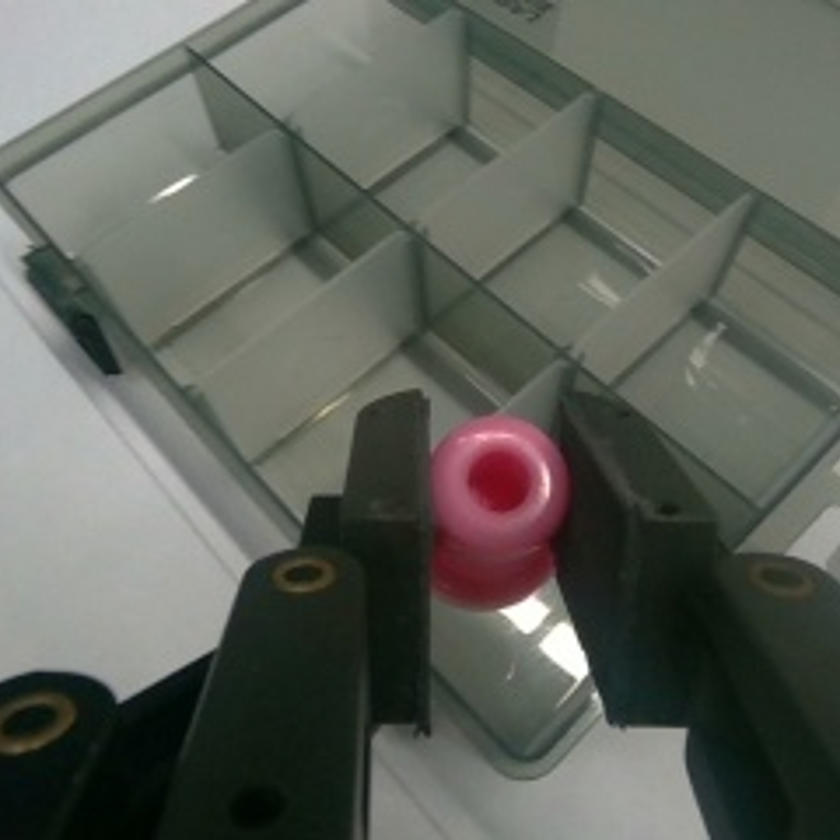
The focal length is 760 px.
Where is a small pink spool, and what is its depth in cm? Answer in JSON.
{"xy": [498, 470], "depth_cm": 9.6}
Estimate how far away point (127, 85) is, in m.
0.208
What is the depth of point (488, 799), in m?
0.159
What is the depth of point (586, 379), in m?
0.158
